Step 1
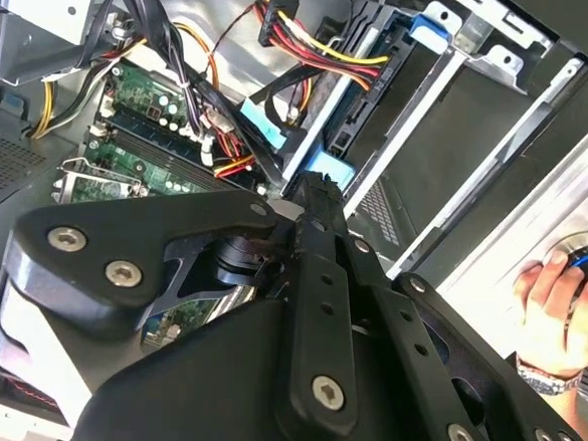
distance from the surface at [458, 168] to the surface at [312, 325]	8.2 inches
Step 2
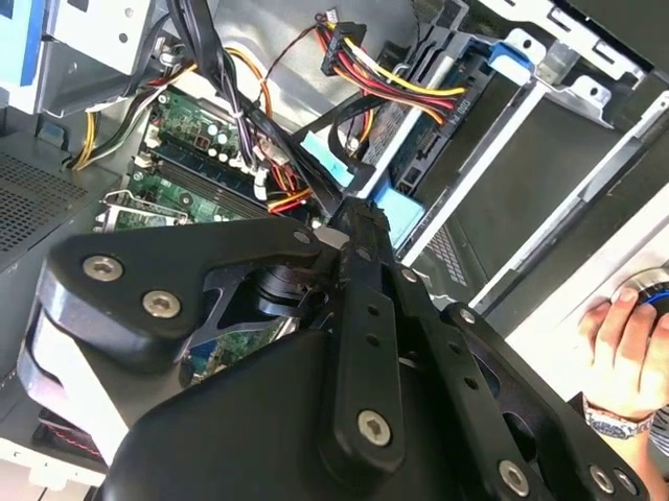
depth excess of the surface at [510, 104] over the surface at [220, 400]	4.6 inches
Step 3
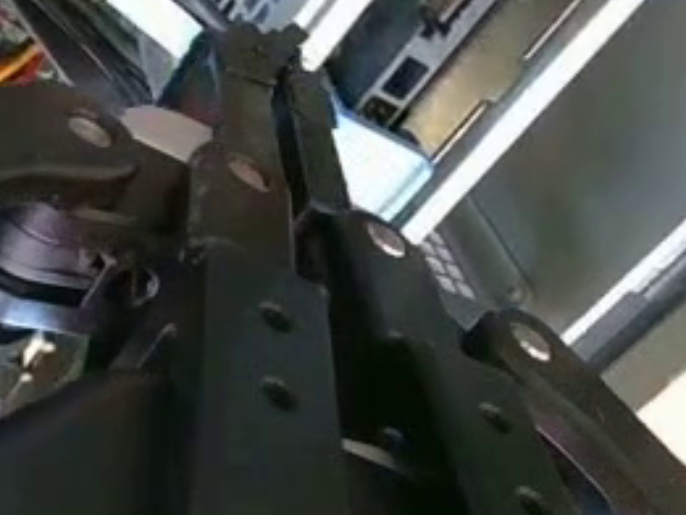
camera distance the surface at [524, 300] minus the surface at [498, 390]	6.3 inches
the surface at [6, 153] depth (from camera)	3.8 inches
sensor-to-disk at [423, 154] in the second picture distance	7.5 inches
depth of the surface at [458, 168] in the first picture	9.9 inches
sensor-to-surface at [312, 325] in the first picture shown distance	2.9 inches
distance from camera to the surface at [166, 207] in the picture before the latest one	14.2 inches
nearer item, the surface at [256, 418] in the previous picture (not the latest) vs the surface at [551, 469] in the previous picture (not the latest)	the surface at [256, 418] in the previous picture (not the latest)
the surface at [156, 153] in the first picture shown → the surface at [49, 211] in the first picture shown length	11.4 inches
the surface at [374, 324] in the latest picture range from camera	4.4 inches
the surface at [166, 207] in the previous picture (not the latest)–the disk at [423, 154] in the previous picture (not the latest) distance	9.9 inches
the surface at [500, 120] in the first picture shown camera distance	8.9 inches
